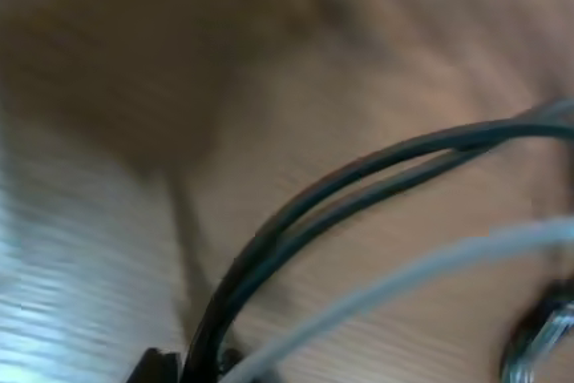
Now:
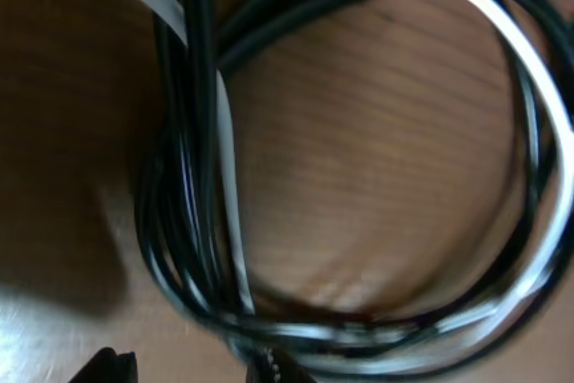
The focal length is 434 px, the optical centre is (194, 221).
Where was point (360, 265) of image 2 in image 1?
out of view
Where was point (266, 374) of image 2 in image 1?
on the gripper
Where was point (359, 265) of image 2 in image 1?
out of view
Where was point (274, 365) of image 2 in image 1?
on the gripper
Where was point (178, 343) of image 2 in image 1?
out of view
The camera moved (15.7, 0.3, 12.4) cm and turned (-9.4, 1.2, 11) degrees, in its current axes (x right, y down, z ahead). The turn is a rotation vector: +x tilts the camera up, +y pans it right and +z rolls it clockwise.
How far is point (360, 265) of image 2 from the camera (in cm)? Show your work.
Same point in image 1: out of view, so can't triangulate
Depth by eye ≈ 13.6 cm
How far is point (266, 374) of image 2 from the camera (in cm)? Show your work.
Same point in image 1: it moves with the camera, so can't triangulate
Depth by eye ≈ 8.8 cm
